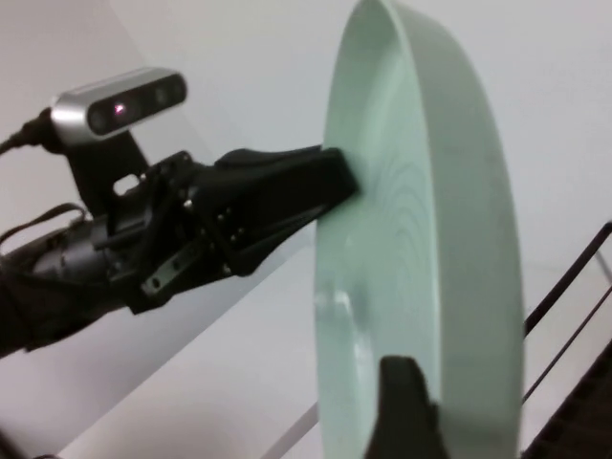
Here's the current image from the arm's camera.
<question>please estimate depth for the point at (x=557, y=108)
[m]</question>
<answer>The estimated depth of the point at (x=557, y=108) from the camera is 0.601 m.</answer>
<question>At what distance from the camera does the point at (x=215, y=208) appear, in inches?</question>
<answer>Along the camera's viewing axis, the point at (x=215, y=208) is 10.9 in out.</answer>
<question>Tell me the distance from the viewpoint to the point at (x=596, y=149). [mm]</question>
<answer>The distance from the camera to the point at (x=596, y=149) is 602 mm.</answer>
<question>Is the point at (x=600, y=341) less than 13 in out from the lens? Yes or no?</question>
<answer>no</answer>
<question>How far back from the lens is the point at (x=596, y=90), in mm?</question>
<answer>Measured from the camera, the point at (x=596, y=90) is 557 mm away.</answer>
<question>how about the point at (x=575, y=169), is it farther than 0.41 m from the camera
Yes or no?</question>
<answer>yes</answer>
